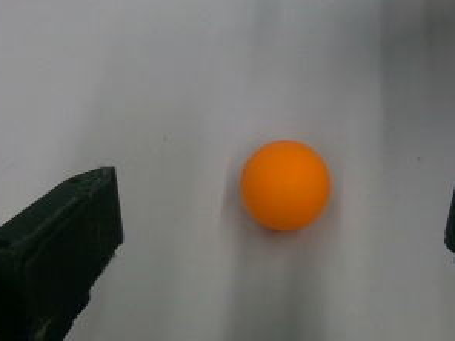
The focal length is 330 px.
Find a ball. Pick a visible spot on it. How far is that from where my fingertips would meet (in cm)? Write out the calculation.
Where the fingertips would meet: at (283, 175), depth ≈ 11.2 cm
Ball: at (285, 185), depth ≈ 13.1 cm
Forward = object depth − fingertip depth = 13.1 − 11.2 = 1.9 cm
Right of the fingertips ≈ 0.2 cm
Down from the fingertips ≈ 0.5 cm
Distance = √(forward² + right² + down²) = √(1.9² + 0.2² + 0.5²) = 2.0 cm
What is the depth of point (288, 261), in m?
0.157
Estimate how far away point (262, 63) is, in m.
0.197
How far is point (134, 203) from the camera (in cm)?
17.1
